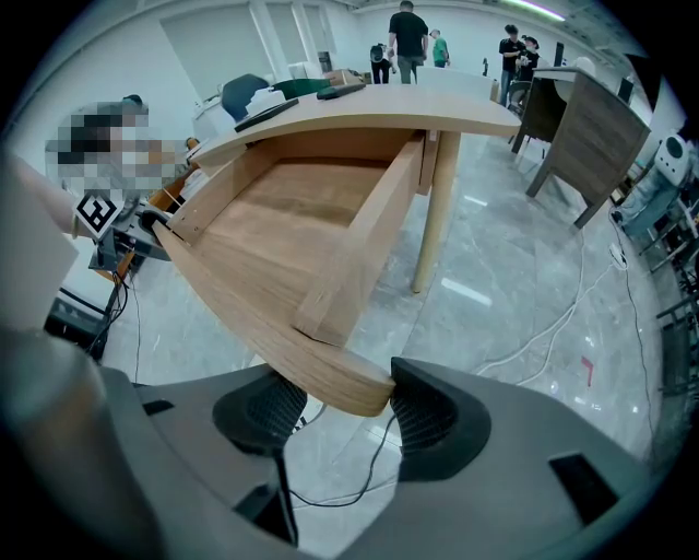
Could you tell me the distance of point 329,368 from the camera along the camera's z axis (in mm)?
63

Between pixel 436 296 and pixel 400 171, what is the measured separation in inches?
17.67

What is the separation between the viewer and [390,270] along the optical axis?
0.540 m

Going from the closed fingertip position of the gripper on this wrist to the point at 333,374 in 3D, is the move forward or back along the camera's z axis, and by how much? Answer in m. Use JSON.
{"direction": "back", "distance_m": 0.044}

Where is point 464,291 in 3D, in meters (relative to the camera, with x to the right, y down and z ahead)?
(0.373, 0.047, 0.462)

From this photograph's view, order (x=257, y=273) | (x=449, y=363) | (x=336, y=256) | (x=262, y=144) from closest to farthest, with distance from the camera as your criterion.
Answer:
(x=336, y=256) < (x=257, y=273) < (x=262, y=144) < (x=449, y=363)

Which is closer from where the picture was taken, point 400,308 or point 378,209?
point 378,209

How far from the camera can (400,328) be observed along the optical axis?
0.454 meters

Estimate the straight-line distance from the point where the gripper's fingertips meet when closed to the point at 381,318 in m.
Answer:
0.390

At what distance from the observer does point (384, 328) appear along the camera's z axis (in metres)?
0.462

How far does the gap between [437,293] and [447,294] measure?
0.107 ft

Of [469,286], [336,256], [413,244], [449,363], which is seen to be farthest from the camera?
[413,244]

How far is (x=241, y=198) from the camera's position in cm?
21.8

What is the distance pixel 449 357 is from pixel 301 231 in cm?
48.9

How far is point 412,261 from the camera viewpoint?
54.0 centimetres

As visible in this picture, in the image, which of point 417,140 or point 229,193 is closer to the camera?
point 417,140

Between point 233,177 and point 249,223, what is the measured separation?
0.375 feet

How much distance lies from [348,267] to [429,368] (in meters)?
0.068

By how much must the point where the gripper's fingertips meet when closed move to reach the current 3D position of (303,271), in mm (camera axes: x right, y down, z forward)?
(-34, -58, 38)

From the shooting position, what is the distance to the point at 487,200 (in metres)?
0.608

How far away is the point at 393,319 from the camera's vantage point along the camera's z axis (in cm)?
46.8

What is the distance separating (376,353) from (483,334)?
332 millimetres

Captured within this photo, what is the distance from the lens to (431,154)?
17.8 centimetres

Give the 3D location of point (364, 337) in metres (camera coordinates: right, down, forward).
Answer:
(0.045, 0.177, 0.460)

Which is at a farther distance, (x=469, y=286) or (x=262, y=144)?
(x=469, y=286)

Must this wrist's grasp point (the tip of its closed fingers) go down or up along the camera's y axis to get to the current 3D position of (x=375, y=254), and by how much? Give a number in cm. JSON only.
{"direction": "up", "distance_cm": 6.9}

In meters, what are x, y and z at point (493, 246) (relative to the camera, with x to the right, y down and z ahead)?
(0.557, -0.117, 0.506)
